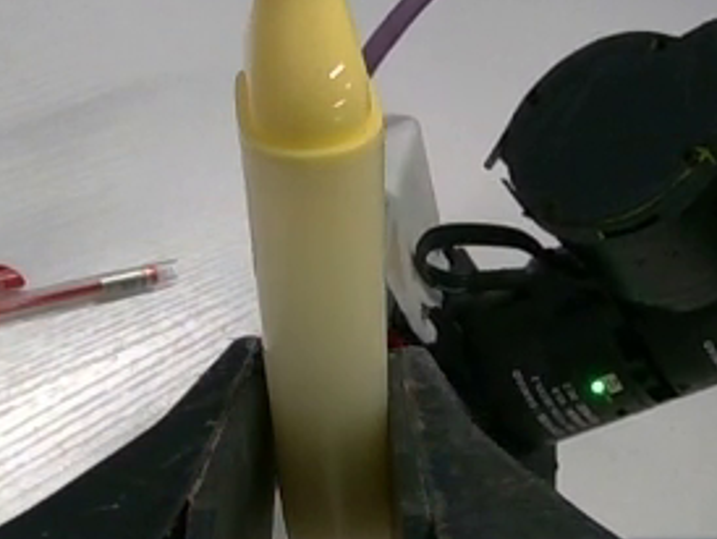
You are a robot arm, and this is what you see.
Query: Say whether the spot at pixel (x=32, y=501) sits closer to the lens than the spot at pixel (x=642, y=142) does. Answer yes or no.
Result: No.
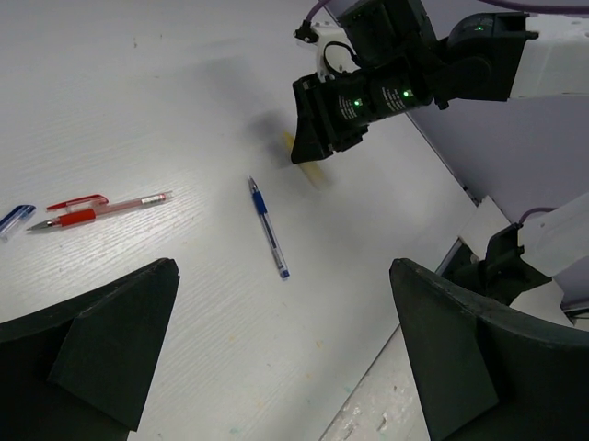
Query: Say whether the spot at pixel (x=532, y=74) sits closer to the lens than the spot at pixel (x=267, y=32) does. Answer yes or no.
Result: Yes.
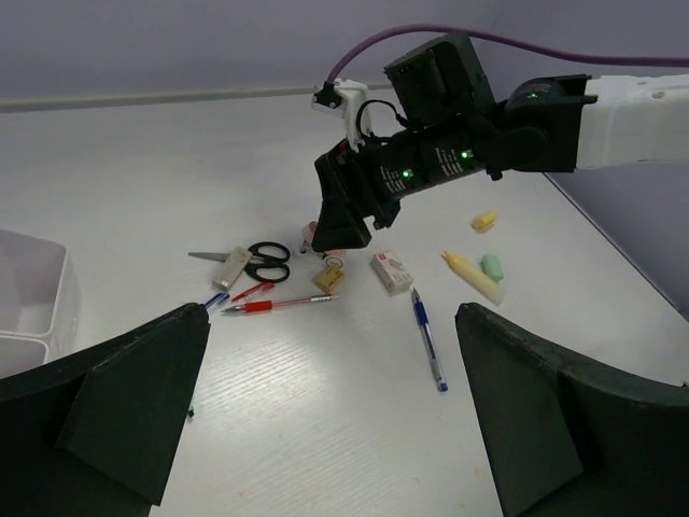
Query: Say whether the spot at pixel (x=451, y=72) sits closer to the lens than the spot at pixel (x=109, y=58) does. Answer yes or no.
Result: Yes.
